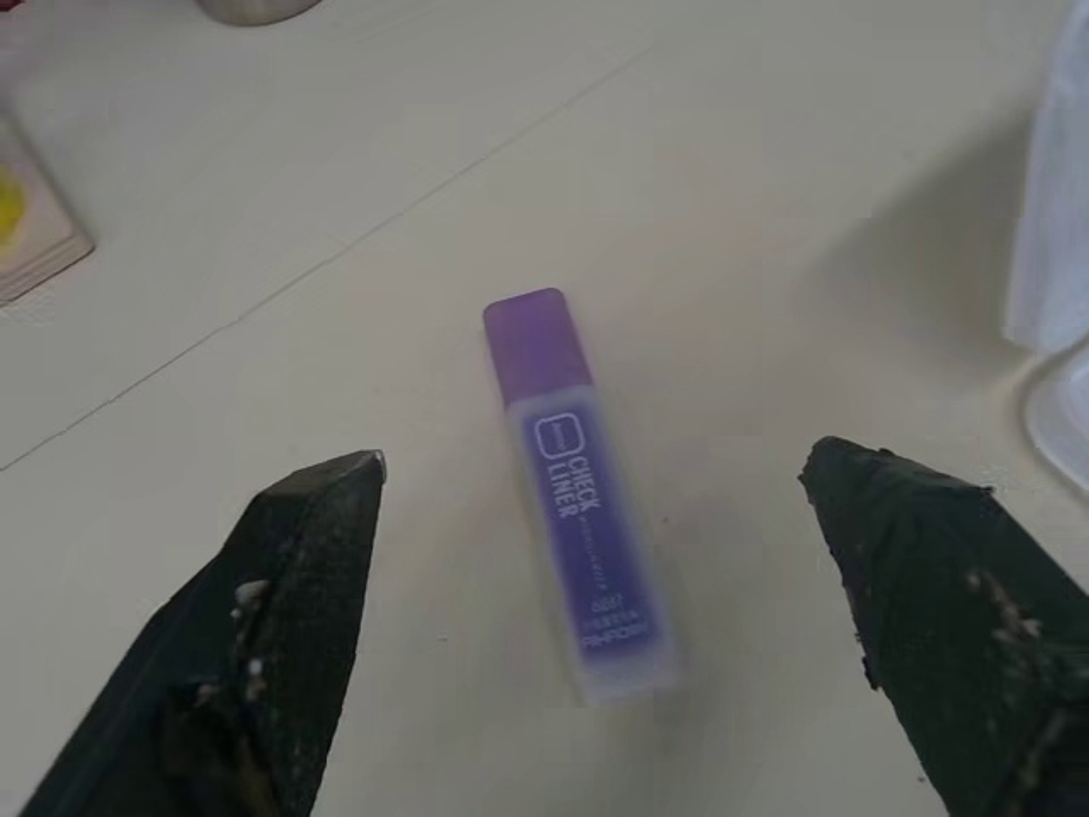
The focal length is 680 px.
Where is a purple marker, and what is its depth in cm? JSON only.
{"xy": [618, 628], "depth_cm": 15.9}
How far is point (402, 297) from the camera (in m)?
0.228
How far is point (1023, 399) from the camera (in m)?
0.185
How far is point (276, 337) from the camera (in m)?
0.227
